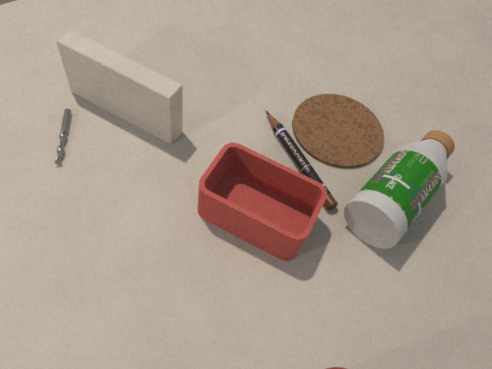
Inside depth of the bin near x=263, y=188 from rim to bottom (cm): 3.7 cm
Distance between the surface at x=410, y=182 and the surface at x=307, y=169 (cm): 9.0 cm
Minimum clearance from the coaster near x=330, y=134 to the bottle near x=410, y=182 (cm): 1.9 cm
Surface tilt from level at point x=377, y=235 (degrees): 90 degrees
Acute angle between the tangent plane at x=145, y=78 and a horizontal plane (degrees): 0 degrees
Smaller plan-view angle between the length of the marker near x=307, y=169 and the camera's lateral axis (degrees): 62 degrees
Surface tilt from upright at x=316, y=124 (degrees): 90 degrees
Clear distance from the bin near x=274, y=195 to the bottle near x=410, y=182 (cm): 2.1 cm
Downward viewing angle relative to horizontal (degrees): 57 degrees
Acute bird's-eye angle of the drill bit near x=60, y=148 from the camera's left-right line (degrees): 85 degrees
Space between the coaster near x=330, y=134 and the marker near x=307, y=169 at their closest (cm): 0.7 cm
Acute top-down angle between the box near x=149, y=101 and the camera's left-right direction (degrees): 29 degrees
